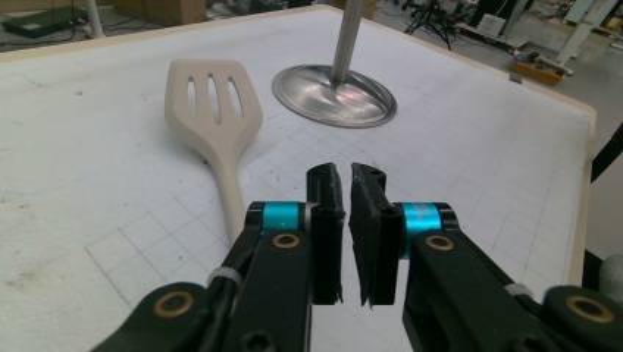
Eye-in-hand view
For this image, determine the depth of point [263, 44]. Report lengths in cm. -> Maybe 45.9 cm.
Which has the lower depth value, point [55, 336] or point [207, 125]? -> It's point [55, 336].
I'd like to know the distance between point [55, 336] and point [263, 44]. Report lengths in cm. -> ~41.1 cm
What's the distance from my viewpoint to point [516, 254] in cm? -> It's roughly 23.5 cm from the lens.
